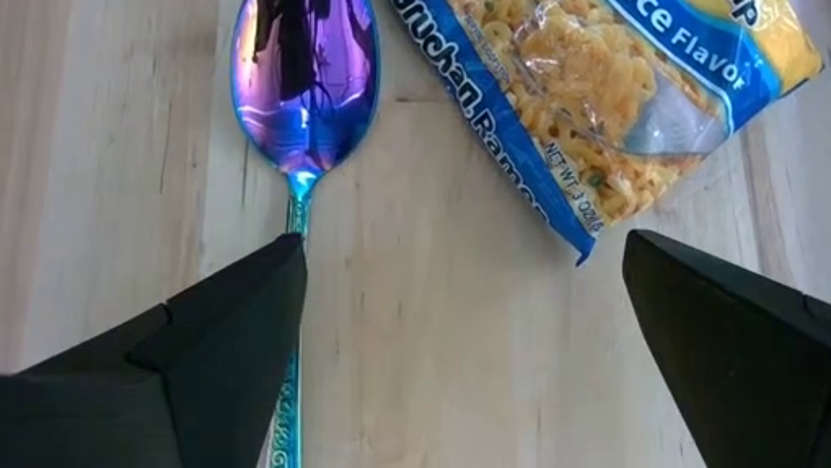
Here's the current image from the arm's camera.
Q: Tapping the ramen noodle packet @ <589, 0> on its right edge sends it which way, toward the centre or away from the centre of the image?
a. toward the centre
b. away from the centre
A: a.
Q: Looking at this photo's reflection in a mirror, which side of the picture is the ramen noodle packet @ <589, 0> on, left or right?
a. right
b. left
A: b.
